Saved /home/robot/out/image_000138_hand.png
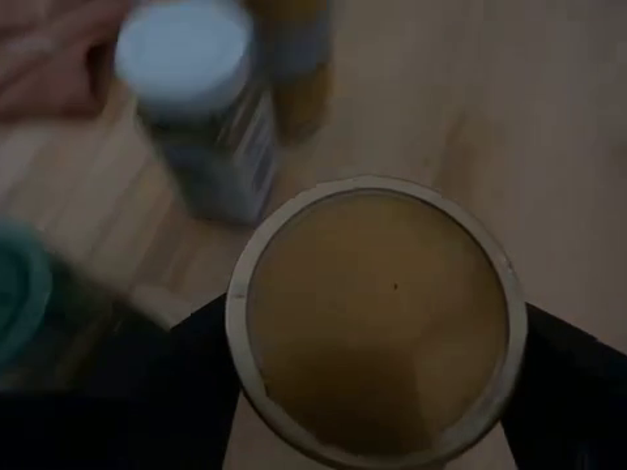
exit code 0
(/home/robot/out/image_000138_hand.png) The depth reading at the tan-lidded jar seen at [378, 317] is 8.2 cm.
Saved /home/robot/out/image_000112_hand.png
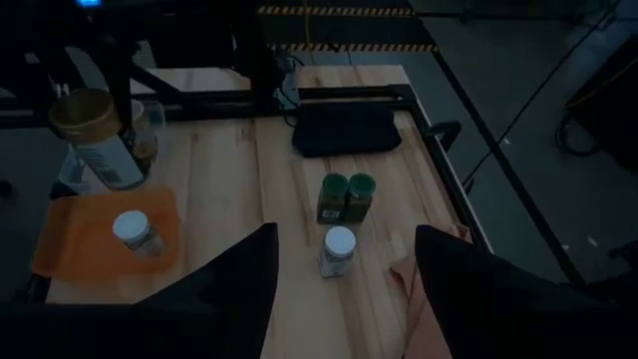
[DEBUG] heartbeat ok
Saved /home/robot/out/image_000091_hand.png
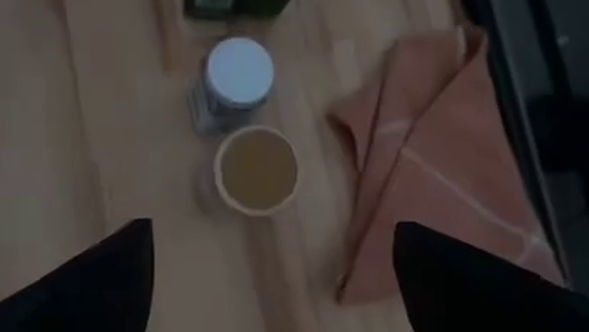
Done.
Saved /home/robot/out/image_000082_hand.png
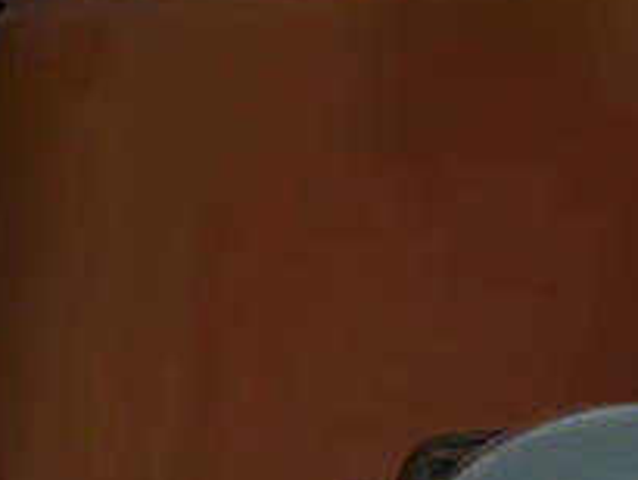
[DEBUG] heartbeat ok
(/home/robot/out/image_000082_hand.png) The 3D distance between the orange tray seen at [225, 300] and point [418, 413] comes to 5.0 cm.
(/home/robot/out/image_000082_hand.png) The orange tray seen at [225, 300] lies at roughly 22.8 cm from the camera.
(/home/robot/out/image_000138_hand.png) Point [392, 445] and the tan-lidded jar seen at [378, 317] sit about 2.3 cm from each other.
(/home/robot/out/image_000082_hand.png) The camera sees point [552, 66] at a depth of 22.0 cm.
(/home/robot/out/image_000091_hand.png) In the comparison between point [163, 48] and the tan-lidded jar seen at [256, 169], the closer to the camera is the tan-lidded jar seen at [256, 169].
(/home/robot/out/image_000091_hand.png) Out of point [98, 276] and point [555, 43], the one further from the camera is point [555, 43].
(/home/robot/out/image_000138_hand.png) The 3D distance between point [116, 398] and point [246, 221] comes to 17.7 cm.
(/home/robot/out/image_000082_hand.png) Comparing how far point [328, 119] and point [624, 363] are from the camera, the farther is point [328, 119].
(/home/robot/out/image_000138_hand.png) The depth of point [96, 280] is 22.3 cm.
